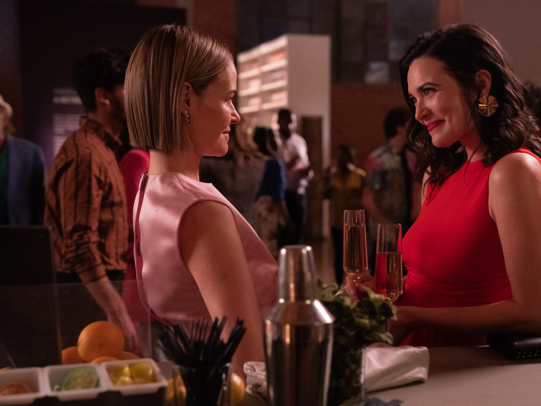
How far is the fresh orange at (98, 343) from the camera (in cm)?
156.5
